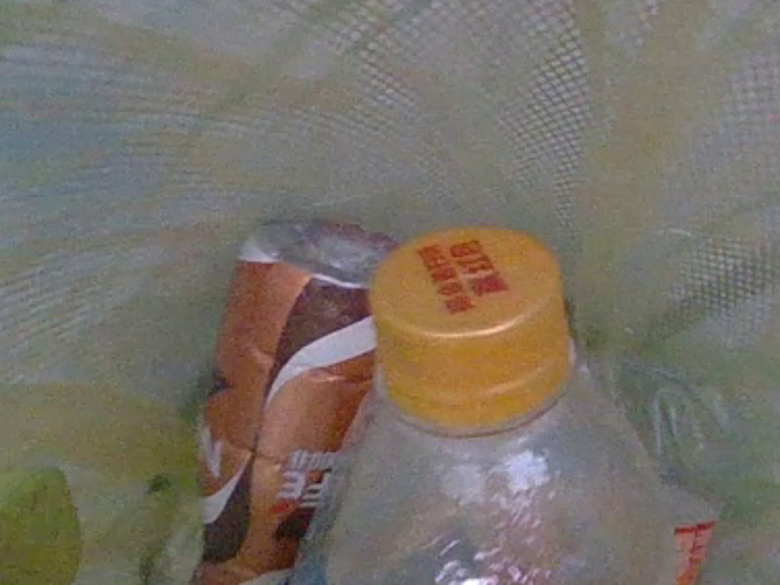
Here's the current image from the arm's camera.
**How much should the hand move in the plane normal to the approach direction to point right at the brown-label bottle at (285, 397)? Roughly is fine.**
Left: 5 centimetres and down: 8 centimetres.

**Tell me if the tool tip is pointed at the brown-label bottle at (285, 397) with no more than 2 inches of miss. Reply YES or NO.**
NO.

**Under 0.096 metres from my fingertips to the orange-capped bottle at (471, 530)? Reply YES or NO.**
YES.

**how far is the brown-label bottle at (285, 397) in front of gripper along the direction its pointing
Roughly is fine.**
About 12 centimetres.

